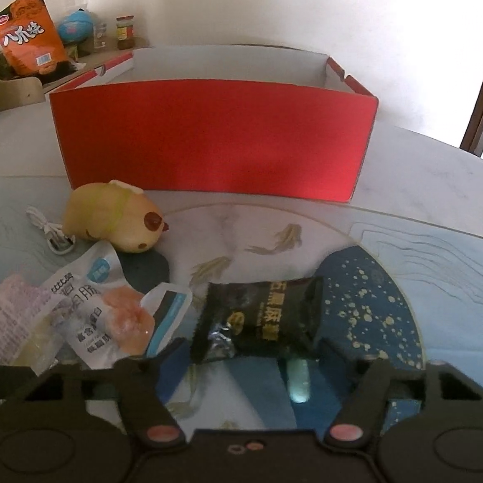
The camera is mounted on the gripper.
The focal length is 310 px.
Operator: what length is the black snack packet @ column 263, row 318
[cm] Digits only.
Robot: 5.8
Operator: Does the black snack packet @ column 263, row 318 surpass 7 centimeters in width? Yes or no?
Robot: no
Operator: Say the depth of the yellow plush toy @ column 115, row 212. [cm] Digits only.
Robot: 19.1
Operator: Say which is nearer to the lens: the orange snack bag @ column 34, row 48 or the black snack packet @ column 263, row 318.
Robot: black snack packet
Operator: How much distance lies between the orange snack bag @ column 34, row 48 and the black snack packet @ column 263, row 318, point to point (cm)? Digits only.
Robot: 82.8
